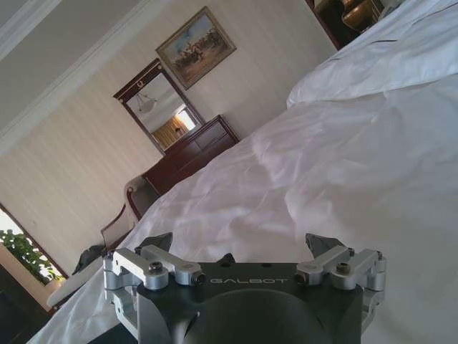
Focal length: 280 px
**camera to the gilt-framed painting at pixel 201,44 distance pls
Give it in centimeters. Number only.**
342.3

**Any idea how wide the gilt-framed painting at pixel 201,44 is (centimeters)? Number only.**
79.6

